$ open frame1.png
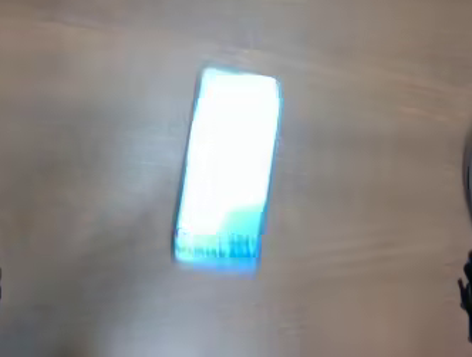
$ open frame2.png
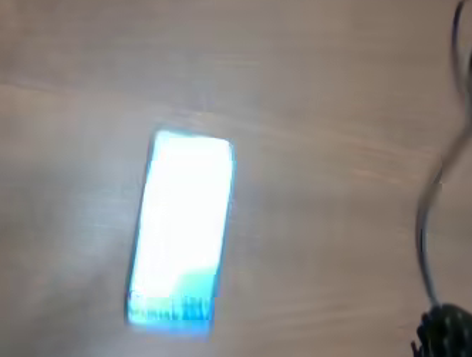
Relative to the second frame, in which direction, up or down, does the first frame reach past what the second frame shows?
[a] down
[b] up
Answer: [a] down
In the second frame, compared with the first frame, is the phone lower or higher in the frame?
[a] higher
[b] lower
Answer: [b] lower
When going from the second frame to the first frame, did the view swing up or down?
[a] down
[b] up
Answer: [a] down
